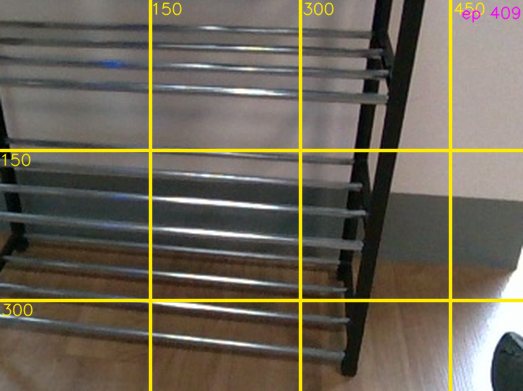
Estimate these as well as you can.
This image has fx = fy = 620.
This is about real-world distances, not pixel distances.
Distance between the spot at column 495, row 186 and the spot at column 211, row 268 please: 40.6 cm
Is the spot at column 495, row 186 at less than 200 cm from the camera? yes
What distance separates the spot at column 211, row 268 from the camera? 92.7 cm
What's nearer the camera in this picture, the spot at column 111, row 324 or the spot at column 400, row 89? the spot at column 400, row 89
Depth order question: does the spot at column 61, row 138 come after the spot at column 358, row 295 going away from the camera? yes
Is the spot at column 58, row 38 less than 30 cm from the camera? no
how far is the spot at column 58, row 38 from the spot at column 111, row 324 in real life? 38.5 cm
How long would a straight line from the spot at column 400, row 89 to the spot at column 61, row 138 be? 51.2 cm
